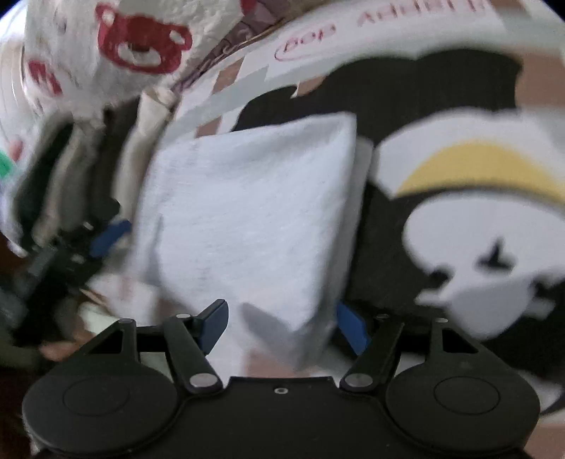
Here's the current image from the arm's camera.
Operator: How far back is pixel (331, 81) relative to pixel (318, 155), as seen by the camera?
Robot: 0.059m
Operator: Between pixel (297, 94) and pixel (318, 155), how far is it?
Robot: 0.132m
Operator: Given pixel (433, 149) and pixel (312, 372), return the one closer to the camera.
Robot: Pixel (433, 149)
Operator: In terms of depth, which comes first from the camera: pixel (135, 299) or pixel (308, 59)?
Robot: Pixel (308, 59)
